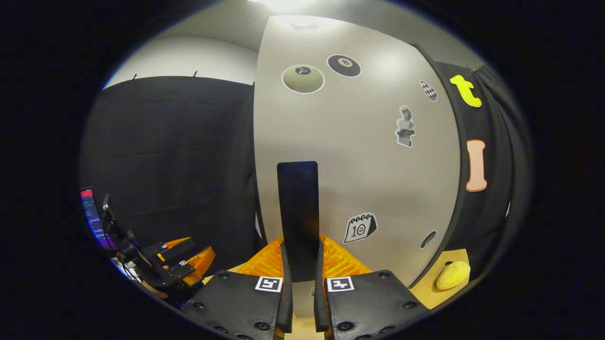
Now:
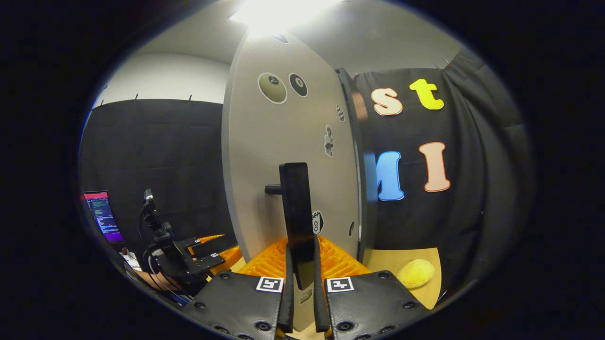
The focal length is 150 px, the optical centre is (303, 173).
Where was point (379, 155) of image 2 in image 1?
hidden
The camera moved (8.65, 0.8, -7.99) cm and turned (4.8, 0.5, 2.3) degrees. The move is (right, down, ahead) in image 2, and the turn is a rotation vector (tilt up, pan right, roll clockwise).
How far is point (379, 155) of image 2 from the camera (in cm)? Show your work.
In image 1: hidden, so can't triangulate
Depth ≈ 69.0 cm
